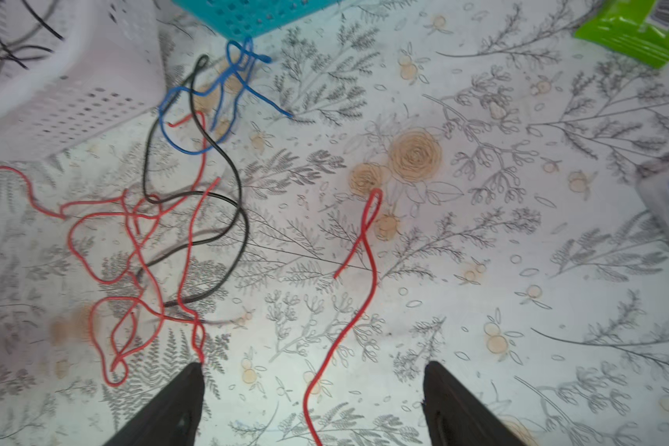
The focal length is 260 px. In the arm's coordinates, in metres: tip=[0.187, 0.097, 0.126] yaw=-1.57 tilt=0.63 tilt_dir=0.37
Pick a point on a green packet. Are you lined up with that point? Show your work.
Green packet: pixel (621, 26)
Going straight down, the gripper lands at: (352, 316)
Gap right in the image ~ 0.177 m
Gap up in the image ~ 0.184 m
Image right, in the arm's axes = (cos(yaw), sin(yaw)) = (cos(-1.57), sin(-1.57)) = (0.001, -1.000)
Image up, in the arm's axes = (-sin(yaw), cos(yaw)) = (1.000, 0.001)
Move = gap right * image right + gap up * image up = 0.177 * (0.001, -1.000) + 0.184 * (1.000, 0.001) = (0.184, -0.177) m
Target = tip + move = (0.187, 0.097) + (0.184, -0.177) = (0.371, -0.080) m
Distance to move = sqrt(0.184**2 + (-0.177)**2) = 0.255 m
Lined up (within 0.02 m)? 0.255 >= 0.02, so no
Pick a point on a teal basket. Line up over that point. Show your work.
Teal basket: pixel (239, 18)
Going straight down, the gripper lands at: (352, 316)
Gap right in the image ~ -0.089 m
Gap up in the image ~ 0.227 m
Image right, in the arm's axes = (cos(yaw), sin(yaw)) = (cos(-1.57), sin(-1.57)) = (0.001, -1.000)
Image up, in the arm's axes = (-sin(yaw), cos(yaw)) = (1.000, 0.001)
Move = gap right * image right + gap up * image up = -0.089 * (0.001, -1.000) + 0.227 * (1.000, 0.001) = (0.227, 0.089) m
Target = tip + move = (0.187, 0.097) + (0.227, 0.089) = (0.414, 0.186) m
Distance to move = sqrt(0.227**2 + 0.089**2) = 0.244 m
Lined up to begin with (within 0.02 m)? 0.244 >= 0.02, so no
